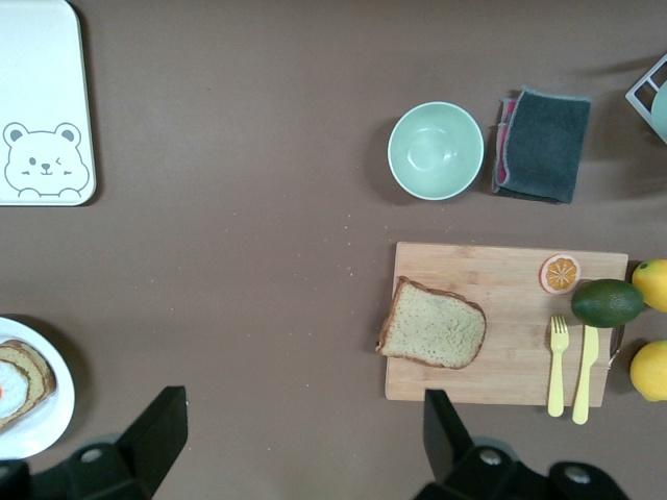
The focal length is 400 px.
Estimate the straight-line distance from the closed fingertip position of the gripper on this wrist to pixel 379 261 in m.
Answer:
0.429

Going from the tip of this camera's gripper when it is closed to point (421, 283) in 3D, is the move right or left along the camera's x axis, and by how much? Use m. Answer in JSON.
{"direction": "right", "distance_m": 0.132}

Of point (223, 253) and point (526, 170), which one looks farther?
point (223, 253)

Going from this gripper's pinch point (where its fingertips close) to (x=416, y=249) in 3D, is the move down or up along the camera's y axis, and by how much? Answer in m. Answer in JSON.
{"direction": "up", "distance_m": 0.063}

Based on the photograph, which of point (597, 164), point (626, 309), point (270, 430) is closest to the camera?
point (626, 309)

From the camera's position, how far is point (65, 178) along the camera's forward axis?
1.819 ft

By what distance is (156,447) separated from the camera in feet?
0.406

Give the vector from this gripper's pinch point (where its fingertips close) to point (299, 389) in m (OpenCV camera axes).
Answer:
(-0.045, 0.150, 0.452)

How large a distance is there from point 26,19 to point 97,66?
9.7 cm

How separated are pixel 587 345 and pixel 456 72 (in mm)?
434

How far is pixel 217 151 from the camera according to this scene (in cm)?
55.5

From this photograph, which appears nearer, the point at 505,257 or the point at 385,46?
the point at 385,46

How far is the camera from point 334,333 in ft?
1.974

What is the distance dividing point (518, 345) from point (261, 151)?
465 millimetres

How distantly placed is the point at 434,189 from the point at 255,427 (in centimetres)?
44.9

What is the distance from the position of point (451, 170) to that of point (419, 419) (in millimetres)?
381

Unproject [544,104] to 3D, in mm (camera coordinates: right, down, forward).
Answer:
(277, -196, 531)

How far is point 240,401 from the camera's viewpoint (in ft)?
2.031

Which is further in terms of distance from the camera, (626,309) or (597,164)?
(597,164)

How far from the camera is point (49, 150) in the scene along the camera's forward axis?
21.57 inches

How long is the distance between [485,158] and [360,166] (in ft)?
0.569

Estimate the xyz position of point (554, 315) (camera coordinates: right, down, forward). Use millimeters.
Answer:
(318, 92, 582)

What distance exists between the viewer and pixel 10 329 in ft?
1.864

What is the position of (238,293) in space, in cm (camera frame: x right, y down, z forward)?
(-14.3, 6.1, 59.0)

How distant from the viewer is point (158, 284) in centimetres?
58.7

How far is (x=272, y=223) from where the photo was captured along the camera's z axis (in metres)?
0.572

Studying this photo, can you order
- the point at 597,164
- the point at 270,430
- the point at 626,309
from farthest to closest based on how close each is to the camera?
1. the point at 270,430
2. the point at 597,164
3. the point at 626,309
